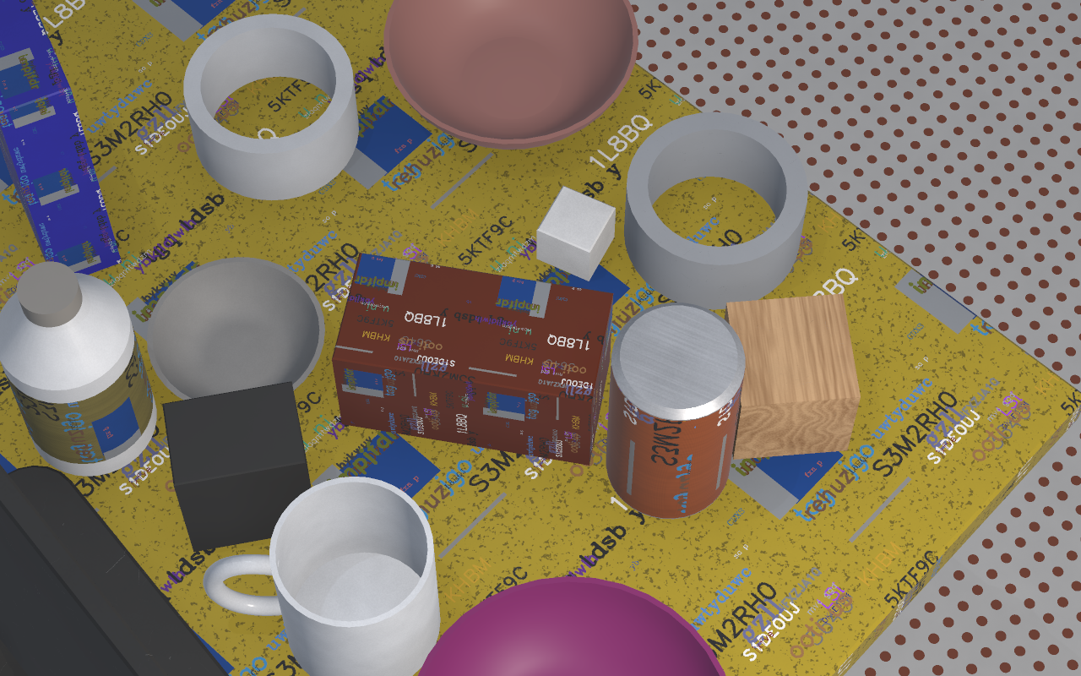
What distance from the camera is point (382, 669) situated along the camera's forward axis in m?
1.22

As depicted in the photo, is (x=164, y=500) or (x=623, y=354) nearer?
(x=623, y=354)

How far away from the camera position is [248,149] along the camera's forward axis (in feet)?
4.41

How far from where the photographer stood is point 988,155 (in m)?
2.51

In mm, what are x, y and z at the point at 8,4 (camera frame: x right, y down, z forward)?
(-271, -170, 1241)

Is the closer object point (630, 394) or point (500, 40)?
point (630, 394)

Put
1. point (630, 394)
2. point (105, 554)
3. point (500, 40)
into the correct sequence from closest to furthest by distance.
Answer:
point (630, 394) < point (105, 554) < point (500, 40)

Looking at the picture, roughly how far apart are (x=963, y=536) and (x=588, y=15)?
1.235ft

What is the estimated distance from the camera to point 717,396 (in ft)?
3.89

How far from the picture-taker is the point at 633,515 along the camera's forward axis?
1.29 m

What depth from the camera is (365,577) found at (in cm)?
126.7

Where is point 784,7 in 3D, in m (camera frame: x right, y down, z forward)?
(0.261, -0.353, 2.605)

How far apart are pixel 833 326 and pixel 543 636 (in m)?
0.22

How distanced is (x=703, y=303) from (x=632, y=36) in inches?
6.39

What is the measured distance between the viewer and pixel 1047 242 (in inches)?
96.93

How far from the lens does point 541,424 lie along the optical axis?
1271 mm

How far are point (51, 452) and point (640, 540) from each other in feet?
1.03
